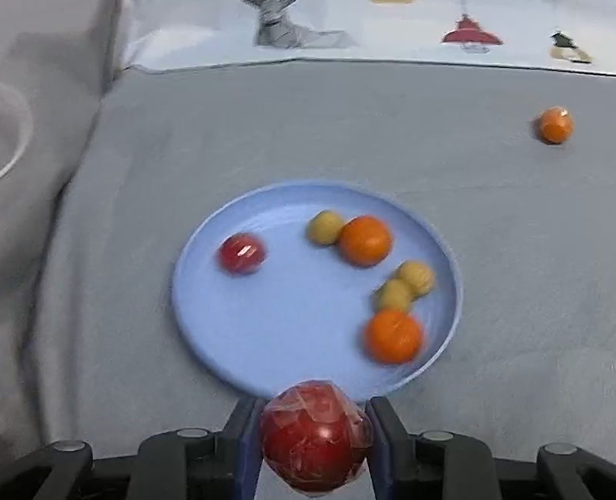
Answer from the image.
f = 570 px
> Depth of the surface at (176,264) from the viewer?
A) 389mm
B) 549mm
A) 389mm
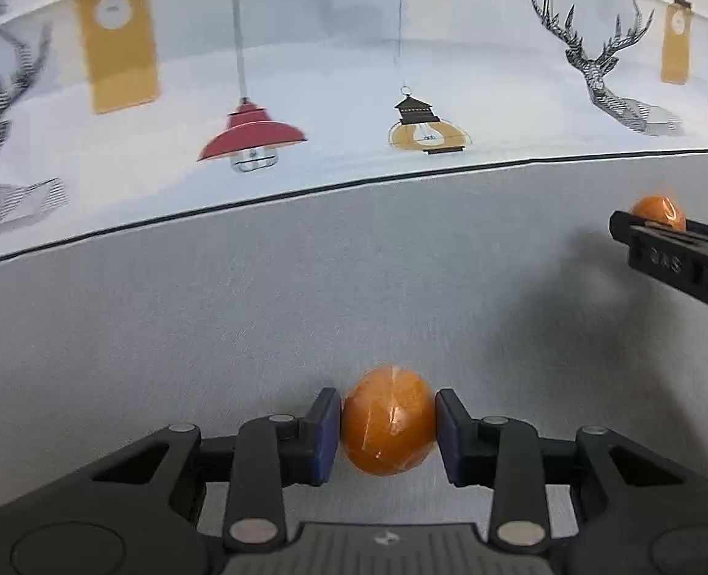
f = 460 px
> Depth of the surface at (380,323) from the viewer?
A) 135mm
B) 243mm
B) 243mm
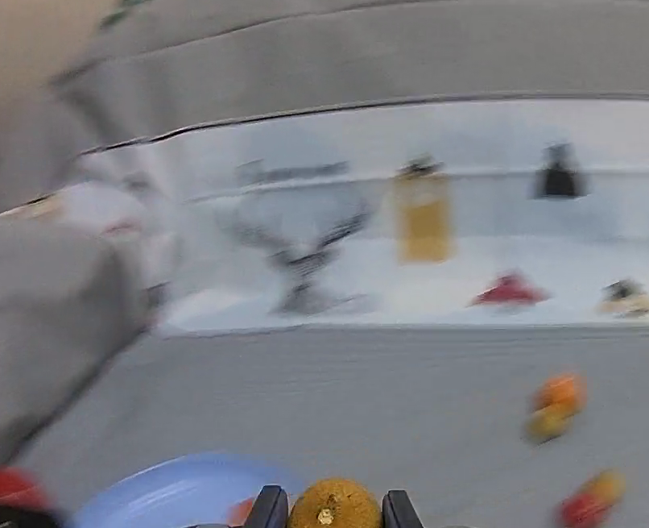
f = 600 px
> Depth of the surface at (38,118) from the viewer?
A) 813mm
B) 393mm
C) 190mm
D) 92mm
A) 813mm
